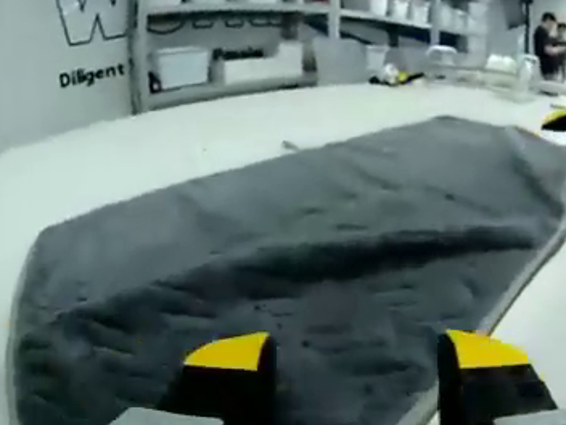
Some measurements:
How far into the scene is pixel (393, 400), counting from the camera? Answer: About 12.4 cm.
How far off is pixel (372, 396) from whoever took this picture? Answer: About 12.8 cm.
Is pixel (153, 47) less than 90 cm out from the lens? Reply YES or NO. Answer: NO.
